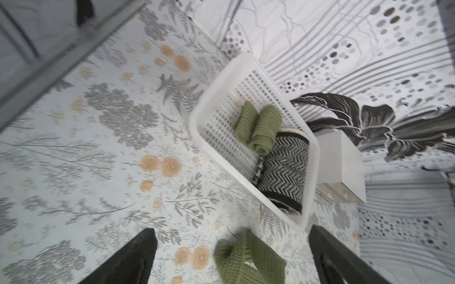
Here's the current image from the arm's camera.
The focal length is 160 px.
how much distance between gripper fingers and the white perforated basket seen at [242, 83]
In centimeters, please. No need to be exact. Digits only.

40

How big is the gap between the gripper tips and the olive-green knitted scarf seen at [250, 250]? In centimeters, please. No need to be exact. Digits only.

32

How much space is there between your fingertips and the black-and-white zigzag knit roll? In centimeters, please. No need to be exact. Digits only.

31

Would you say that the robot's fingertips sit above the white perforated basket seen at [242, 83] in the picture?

no

